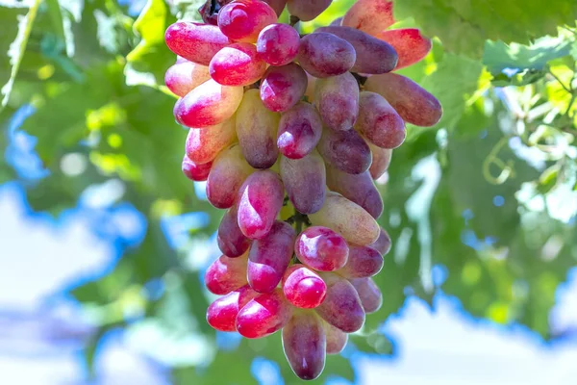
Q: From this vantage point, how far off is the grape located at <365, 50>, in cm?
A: 43.0 centimeters
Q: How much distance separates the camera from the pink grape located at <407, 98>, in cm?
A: 44.3 centimeters
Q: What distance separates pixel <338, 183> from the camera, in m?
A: 0.439 meters
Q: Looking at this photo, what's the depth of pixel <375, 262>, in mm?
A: 430 millimeters
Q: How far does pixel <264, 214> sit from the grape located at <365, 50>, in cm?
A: 7.6 centimeters
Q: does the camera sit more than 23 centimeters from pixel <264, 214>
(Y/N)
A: Y
